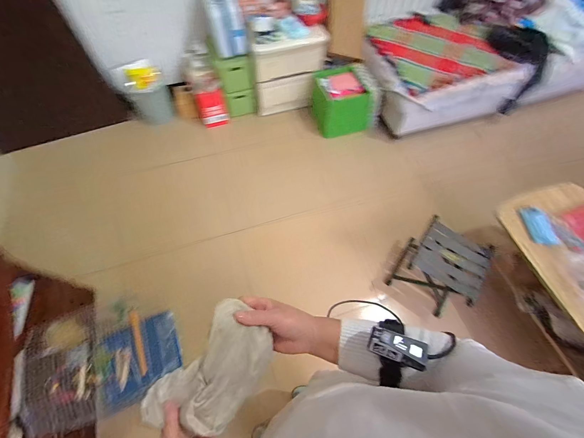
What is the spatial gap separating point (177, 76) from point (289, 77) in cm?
74.0

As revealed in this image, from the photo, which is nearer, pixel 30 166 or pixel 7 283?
pixel 7 283

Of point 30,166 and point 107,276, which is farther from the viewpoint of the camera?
point 30,166

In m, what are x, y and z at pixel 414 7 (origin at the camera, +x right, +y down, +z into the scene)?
(0.826, -1.430, 1.831)

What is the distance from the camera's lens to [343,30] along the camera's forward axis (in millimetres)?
1639

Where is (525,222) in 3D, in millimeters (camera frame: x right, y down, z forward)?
(873, 13, 1014)

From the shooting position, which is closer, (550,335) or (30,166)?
(550,335)

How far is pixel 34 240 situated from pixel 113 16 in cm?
128.5

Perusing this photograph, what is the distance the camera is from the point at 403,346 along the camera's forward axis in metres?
0.335

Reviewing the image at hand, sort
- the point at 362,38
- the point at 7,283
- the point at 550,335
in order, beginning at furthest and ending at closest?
the point at 362,38
the point at 550,335
the point at 7,283

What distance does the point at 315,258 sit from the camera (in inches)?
59.60

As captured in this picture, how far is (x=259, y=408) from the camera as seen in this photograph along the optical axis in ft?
3.526

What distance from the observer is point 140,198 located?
1806 mm

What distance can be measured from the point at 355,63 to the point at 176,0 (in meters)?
1.068

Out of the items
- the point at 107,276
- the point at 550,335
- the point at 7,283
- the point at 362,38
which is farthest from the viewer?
the point at 362,38

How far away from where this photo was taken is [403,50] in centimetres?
158.9

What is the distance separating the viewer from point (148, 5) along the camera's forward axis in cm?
147.9

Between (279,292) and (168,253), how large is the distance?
2.199 feet

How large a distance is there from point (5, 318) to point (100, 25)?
1.493 m

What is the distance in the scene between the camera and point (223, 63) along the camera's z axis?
1.601m

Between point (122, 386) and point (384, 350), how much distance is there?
86.9cm

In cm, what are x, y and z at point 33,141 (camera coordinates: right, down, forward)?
(-162.7, -48.7, 170.5)

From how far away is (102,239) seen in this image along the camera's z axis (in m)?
1.605
